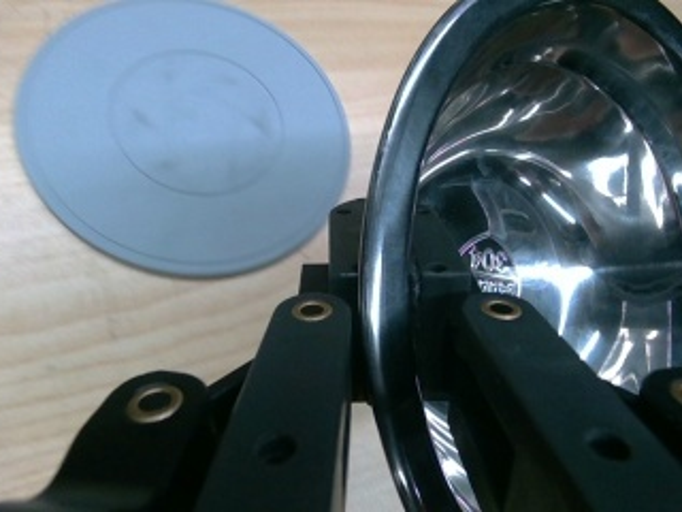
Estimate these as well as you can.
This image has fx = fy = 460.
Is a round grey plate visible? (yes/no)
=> yes
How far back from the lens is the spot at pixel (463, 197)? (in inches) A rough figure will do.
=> 7 inches
